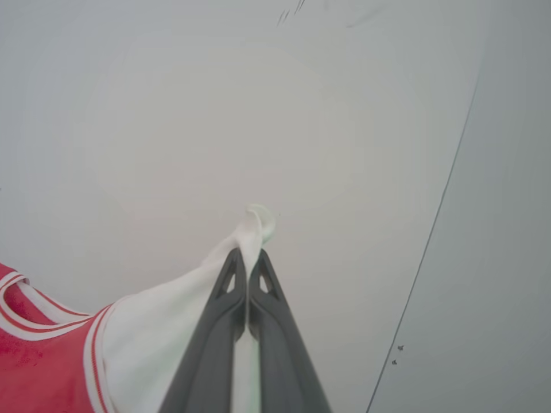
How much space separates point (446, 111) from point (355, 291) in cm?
29.2

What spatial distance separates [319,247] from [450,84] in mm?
296

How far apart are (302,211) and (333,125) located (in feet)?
0.443

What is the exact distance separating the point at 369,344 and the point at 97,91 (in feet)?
2.011

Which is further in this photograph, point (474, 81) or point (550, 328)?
point (474, 81)

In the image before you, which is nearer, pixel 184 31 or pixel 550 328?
pixel 550 328

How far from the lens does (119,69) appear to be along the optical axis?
0.452 meters

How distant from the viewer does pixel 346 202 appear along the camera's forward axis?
0.441 m

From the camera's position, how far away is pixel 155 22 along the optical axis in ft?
1.462

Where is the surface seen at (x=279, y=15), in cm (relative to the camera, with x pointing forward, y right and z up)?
(44.1, 0.5, 28.3)

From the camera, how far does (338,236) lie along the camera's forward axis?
443 mm

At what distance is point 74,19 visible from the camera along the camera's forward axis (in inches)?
17.92

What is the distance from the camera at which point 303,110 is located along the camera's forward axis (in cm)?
43.9

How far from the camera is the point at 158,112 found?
453 millimetres

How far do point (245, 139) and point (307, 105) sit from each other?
10.4 centimetres

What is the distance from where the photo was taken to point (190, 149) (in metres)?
0.455

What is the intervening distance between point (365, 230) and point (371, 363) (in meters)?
0.217

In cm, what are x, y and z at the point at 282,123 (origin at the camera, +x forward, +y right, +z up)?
(44.1, 0.9, 12.6)

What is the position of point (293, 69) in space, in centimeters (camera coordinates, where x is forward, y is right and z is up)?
(43.9, 2.5, 20.3)

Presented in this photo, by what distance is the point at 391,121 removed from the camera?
433mm
